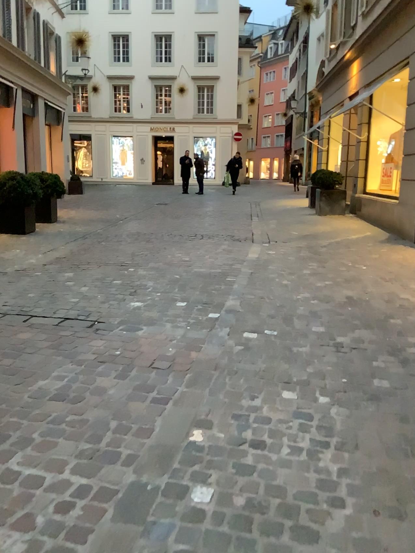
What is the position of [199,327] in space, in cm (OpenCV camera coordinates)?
(-6, 37, 382)

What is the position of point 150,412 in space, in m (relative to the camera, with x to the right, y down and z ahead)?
(-0.28, 0.67, 2.56)

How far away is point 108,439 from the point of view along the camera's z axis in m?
2.31

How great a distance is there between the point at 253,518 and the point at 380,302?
10.3 feet

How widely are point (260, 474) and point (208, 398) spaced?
69cm

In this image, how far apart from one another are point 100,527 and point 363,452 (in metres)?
1.16

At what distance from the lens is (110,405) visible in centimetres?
262

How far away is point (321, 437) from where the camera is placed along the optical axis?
2393mm

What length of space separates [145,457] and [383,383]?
147 cm

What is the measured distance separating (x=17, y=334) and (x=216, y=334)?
1.36 meters

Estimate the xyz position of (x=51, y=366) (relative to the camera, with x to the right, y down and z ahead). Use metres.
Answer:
(-0.91, 0.52, 3.05)

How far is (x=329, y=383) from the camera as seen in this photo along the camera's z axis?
2.96 m

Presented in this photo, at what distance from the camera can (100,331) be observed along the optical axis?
362 centimetres

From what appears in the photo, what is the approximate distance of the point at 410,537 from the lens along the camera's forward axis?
179cm

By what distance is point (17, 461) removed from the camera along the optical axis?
7.01ft

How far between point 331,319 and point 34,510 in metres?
2.81

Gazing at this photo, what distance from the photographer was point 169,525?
181 centimetres

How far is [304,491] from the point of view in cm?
201
